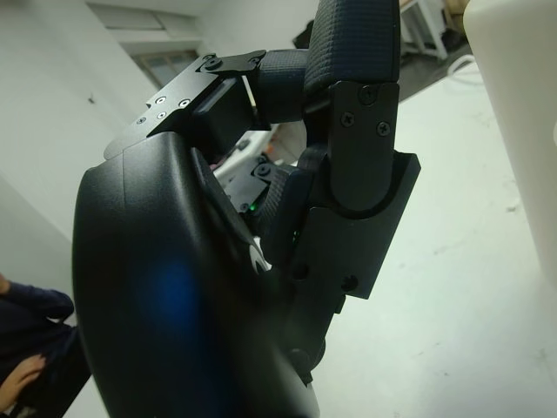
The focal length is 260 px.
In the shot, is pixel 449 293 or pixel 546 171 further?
pixel 449 293

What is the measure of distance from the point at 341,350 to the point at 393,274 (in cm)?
7.6

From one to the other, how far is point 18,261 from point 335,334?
1.79 meters

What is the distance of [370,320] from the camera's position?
0.20 m

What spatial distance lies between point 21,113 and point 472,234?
2.17m

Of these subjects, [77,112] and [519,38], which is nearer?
[519,38]

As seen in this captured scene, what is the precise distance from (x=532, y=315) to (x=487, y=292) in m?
0.03

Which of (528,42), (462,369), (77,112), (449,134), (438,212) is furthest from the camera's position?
(77,112)

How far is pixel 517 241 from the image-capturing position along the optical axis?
0.17 meters

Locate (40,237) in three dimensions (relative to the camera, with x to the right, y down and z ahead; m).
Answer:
(-1.287, 0.194, 1.420)

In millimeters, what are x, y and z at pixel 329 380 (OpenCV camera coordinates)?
(41, 128, 185)

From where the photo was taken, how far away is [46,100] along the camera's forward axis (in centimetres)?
164.7

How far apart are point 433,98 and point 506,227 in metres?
0.33

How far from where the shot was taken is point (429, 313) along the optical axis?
0.578 ft

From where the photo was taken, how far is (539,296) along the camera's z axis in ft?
0.47

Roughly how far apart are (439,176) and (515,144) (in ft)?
0.62

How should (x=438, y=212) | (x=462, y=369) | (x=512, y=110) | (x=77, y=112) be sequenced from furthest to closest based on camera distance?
(x=77, y=112) → (x=438, y=212) → (x=462, y=369) → (x=512, y=110)

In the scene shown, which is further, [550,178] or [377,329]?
[377,329]

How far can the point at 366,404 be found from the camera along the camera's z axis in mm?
158

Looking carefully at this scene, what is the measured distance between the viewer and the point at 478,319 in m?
0.15

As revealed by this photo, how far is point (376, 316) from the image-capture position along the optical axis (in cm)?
20.0

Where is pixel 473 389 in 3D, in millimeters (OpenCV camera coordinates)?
(105, 97, 130)

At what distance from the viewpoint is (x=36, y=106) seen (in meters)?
1.58
